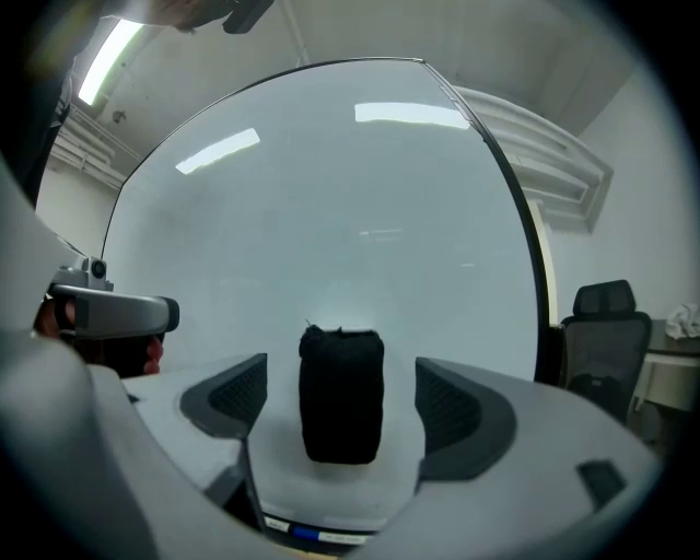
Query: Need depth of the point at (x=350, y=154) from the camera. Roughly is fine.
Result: 16 cm.
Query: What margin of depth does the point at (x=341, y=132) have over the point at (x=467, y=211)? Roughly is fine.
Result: 3 cm.
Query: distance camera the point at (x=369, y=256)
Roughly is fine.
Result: 15 cm.
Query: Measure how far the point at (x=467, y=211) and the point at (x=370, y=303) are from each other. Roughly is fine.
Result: 14 cm.
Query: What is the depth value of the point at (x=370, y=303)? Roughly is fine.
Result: 14 cm.
